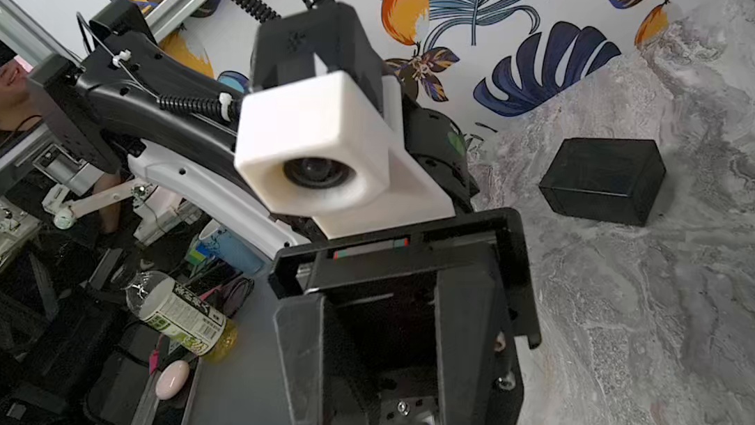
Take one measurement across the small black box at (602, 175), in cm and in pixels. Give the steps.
Physical size ≈ 7.9 cm
Edges: (596, 219), (608, 139)
Size in pixels = sqrt((608 - 596)^2 + (219 - 139)^2) = 81 px
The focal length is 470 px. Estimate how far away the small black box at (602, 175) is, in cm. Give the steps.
Distance from the camera = focal length * physical size / size in pixels = 470 * 7.9 / 81 = 45.8 cm
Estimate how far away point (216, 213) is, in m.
0.417
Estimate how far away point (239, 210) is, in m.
0.415
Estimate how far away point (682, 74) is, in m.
0.554
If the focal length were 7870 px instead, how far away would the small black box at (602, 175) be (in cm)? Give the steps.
Distance from the camera = focal length * physical size / size in pixels = 7870 * 7.9 / 81 = 767.6 cm
